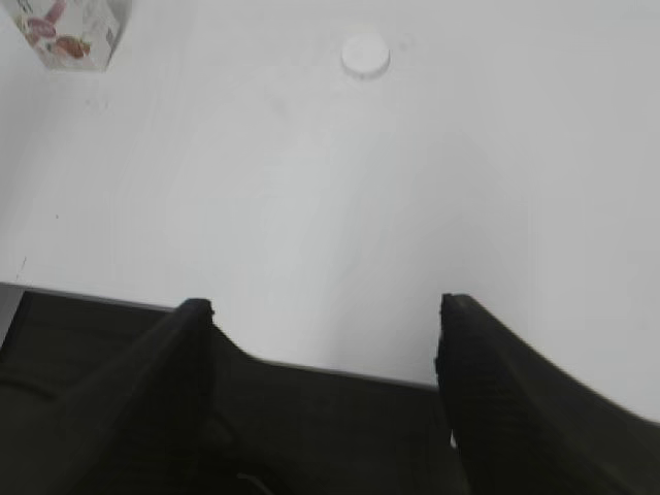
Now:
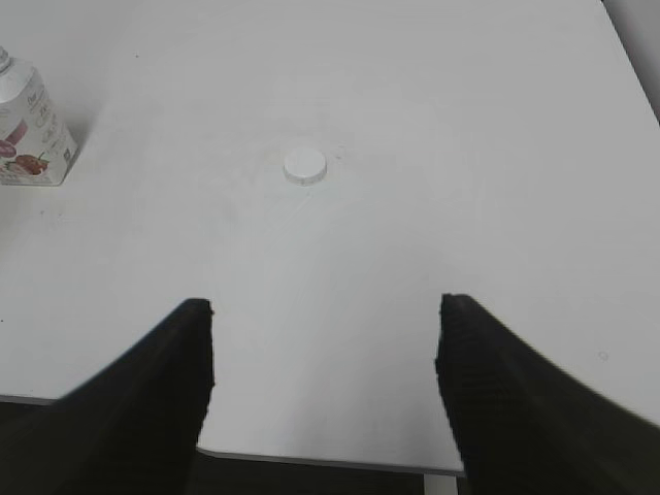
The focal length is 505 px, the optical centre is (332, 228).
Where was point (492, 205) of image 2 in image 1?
[577, 114]
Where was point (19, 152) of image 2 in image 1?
[59, 32]
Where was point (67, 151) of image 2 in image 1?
[109, 31]
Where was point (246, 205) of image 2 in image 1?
[299, 102]
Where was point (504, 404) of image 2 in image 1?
on the gripper
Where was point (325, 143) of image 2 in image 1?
[389, 31]
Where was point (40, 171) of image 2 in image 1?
[83, 54]
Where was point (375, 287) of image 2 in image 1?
[435, 202]
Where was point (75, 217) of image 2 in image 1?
[121, 106]
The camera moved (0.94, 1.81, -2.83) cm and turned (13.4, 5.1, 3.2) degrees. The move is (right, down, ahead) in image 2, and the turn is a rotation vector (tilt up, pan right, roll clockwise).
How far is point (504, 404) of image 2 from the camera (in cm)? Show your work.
Match in image 1: it moves with the camera, so can't triangulate
Depth by eye ≈ 8.3 cm
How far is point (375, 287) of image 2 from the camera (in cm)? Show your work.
Match in image 1: (435, 202)
Lens distortion: small
Corrected for the turn = (435, 202) rotated by (-13.4, -5.1, -3.2) degrees = (392, 316)
Parallax in y = 316 - 287 = 29 px
Pixels from centre = 316 - 228 = 88 px
Depth = (focal length * move down - pixels from centre * move ahead) / parallax = (505 * 1.81 - 88 * (-2.83)) / 29 = (914.05 - (-249.04)) / 29 = 1163.09 / 29 = 40.1 cm
